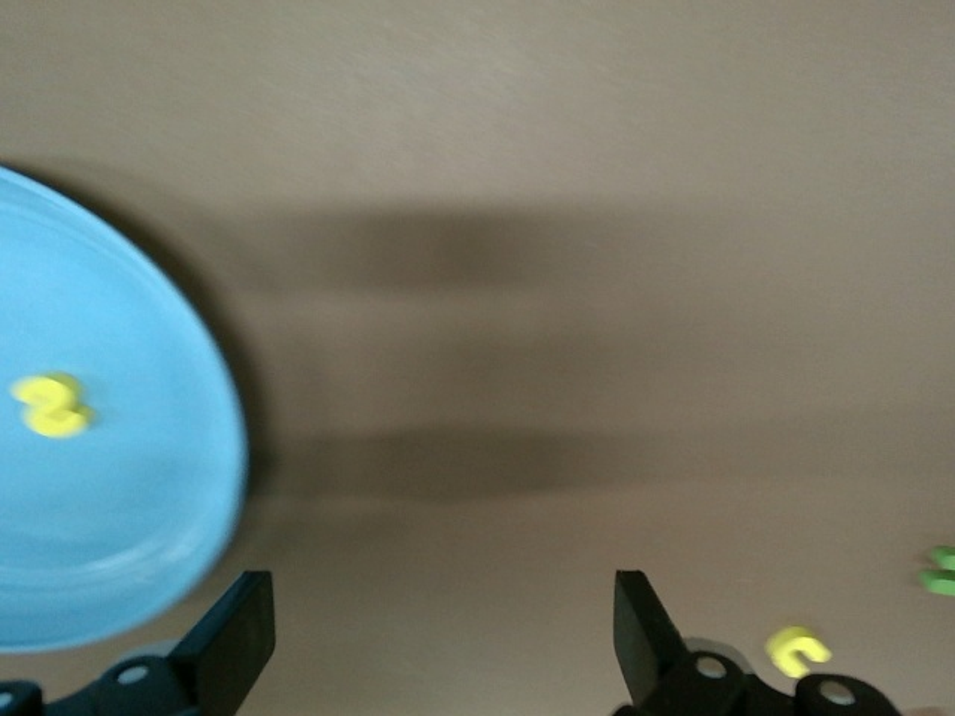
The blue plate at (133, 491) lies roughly 6 in from the fingertips.
